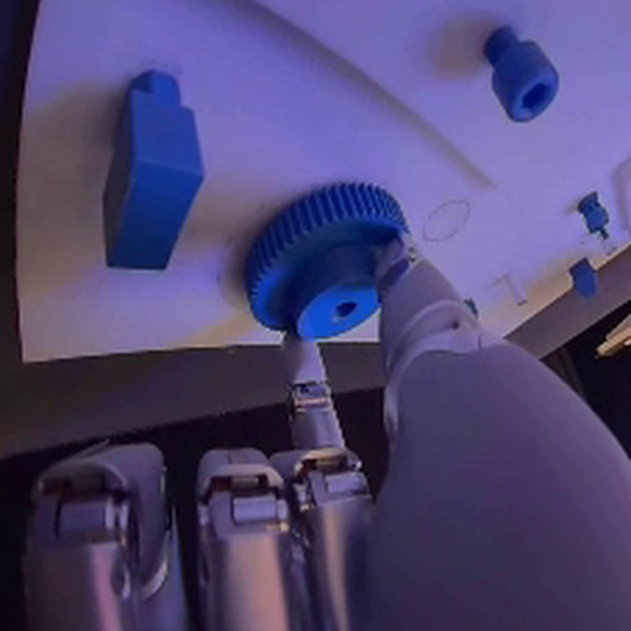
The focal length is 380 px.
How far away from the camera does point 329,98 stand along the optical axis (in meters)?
0.090

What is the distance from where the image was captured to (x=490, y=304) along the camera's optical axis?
0.863ft

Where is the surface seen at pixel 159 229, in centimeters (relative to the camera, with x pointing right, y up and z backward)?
(-2.9, 1.3, -6.8)

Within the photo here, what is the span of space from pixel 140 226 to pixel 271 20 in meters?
0.040

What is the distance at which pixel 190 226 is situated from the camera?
10.7cm

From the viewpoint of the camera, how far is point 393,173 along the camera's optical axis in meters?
0.120

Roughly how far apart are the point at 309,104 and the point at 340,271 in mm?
44

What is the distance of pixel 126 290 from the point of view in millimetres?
116

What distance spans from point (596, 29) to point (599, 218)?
0.126 meters

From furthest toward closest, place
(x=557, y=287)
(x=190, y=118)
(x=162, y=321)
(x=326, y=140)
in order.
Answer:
(x=557, y=287)
(x=162, y=321)
(x=326, y=140)
(x=190, y=118)

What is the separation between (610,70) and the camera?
0.285 feet

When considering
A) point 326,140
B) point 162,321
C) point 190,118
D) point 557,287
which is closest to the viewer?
point 190,118

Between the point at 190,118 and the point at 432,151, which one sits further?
the point at 432,151

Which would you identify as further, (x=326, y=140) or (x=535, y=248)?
(x=535, y=248)

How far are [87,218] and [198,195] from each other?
2.9 centimetres

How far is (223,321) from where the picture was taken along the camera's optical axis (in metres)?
0.153

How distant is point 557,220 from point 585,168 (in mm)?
46

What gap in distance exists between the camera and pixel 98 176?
8.2 cm

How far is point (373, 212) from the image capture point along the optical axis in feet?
0.380

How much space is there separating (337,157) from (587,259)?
0.257 metres

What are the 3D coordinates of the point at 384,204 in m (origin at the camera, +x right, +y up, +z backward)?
(0.022, 0.030, -0.121)

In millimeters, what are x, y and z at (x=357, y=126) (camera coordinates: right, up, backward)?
(10, 42, -100)

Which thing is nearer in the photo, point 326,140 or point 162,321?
point 326,140
